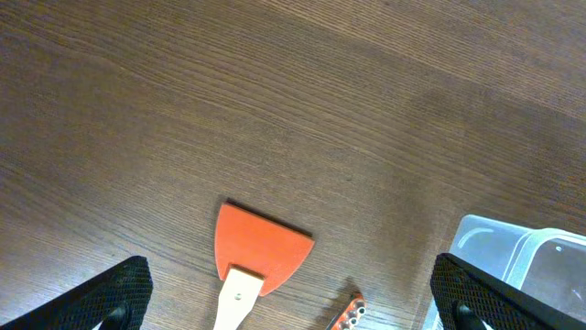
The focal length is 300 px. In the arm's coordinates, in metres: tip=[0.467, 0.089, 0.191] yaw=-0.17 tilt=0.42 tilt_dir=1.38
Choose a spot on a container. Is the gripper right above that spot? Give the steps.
Container: at (544, 264)
Going straight down, the gripper lands at: (291, 192)
Gap right in the image: about 0.260 m
Gap up in the image: about -0.072 m
Image right, in the arm's axes = (cos(yaw), sin(yaw)) = (cos(-0.17), sin(-0.17)) = (0.986, -0.169)
Image up, in the arm's axes = (-sin(yaw), cos(yaw)) = (0.169, 0.986)
Move = gap right * image right + gap up * image up = 0.260 * (0.986, -0.169) + (-0.072) * (0.169, 0.986) = (0.244, -0.115) m
Target = tip + move = (0.467, 0.089) + (0.244, -0.115) = (0.711, -0.026) m
Length of the move = sqrt(0.244^2 + (-0.115)^2) = 0.270 m
Lined up (within 0.02 m)? 0.270 >= 0.02, so no
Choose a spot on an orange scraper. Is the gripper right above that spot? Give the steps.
Orange scraper: at (263, 250)
Going straight down, the gripper lands at: (291, 192)
Gap right in the image: about -0.028 m
Gap up in the image: about -0.058 m
Image right, in the arm's axes = (cos(yaw), sin(yaw)) = (cos(-0.17), sin(-0.17)) = (0.986, -0.169)
Image up, in the arm's axes = (-sin(yaw), cos(yaw)) = (0.169, 0.986)
Move = gap right * image right + gap up * image up = -0.028 * (0.986, -0.169) + (-0.058) * (0.169, 0.986) = (-0.037, -0.052) m
Target = tip + move = (0.467, 0.089) + (-0.037, -0.052) = (0.430, 0.037) m
Length of the move = sqrt((-0.037)^2 + (-0.052)^2) = 0.064 m
Lined up (within 0.02 m)? 0.064 >= 0.02, so no
